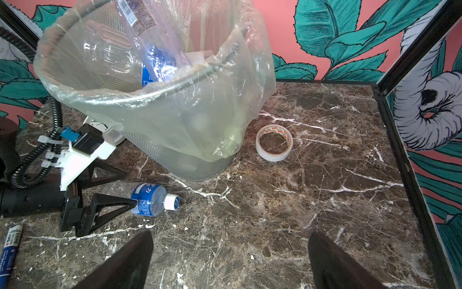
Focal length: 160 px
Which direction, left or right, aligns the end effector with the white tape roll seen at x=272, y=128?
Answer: Right, that's it.
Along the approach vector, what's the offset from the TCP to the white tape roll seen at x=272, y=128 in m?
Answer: 0.350 m forward.
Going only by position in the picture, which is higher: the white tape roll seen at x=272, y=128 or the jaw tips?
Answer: The white tape roll seen at x=272, y=128 is higher in the picture.
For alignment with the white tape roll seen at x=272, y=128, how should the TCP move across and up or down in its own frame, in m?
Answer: It's 0.120 m right and 0.064 m down.
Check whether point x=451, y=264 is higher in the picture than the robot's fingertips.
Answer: No.
